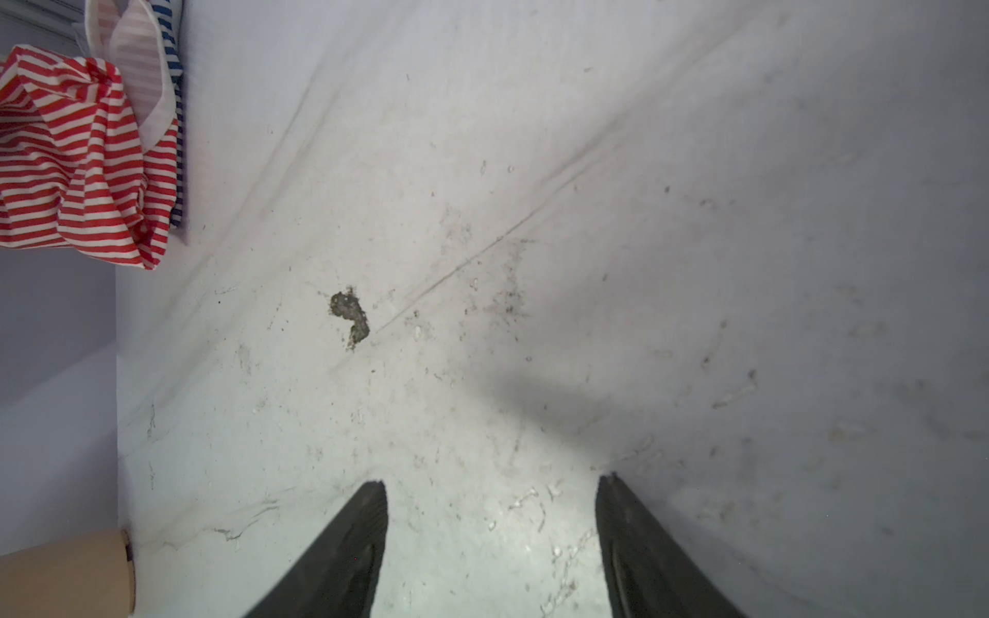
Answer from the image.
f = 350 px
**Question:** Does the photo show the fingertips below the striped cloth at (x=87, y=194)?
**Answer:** yes

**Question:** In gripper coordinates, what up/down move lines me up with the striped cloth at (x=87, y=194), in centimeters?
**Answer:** up 4.2

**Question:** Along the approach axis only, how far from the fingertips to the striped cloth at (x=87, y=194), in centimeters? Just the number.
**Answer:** 18.8

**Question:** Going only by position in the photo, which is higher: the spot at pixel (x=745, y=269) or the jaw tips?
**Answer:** the spot at pixel (x=745, y=269)

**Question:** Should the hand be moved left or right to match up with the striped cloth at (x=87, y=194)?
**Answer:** left

